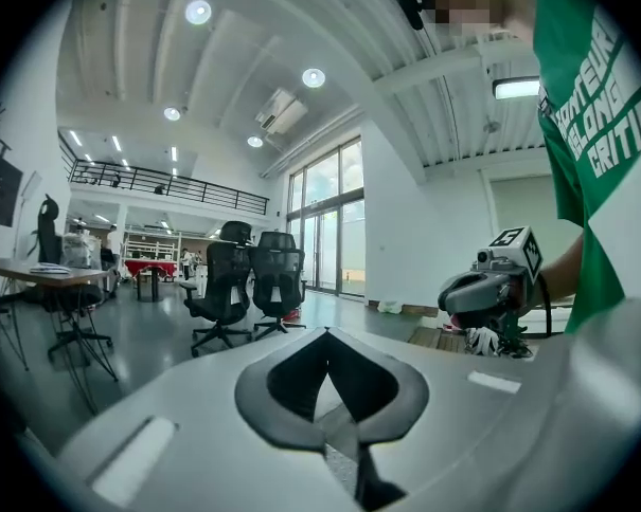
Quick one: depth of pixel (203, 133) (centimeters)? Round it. 427
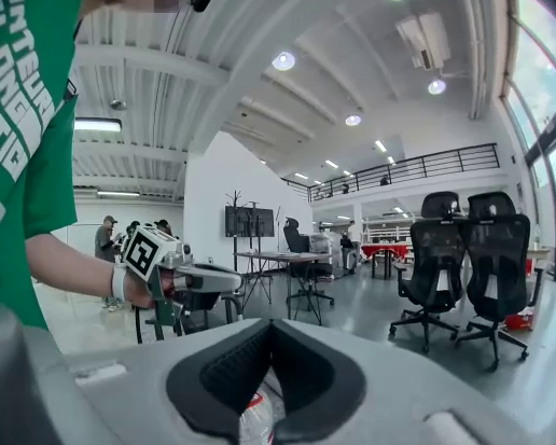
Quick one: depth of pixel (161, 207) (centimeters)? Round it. 446
